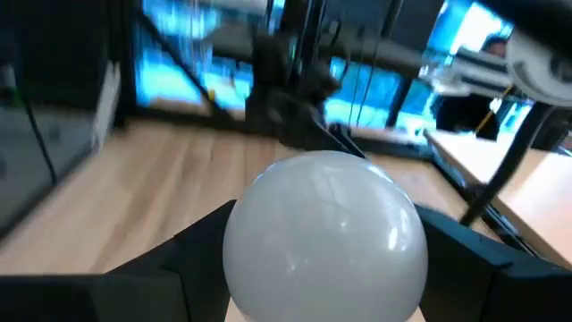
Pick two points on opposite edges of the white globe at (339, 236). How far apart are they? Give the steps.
Real size ≈ 5.4 cm
Edge pixels: (223, 236), (424, 236)
Size in pixels = 424 − 223 = 201 px
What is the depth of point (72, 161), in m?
0.460
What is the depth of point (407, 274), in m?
0.071
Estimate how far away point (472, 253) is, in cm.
6.4
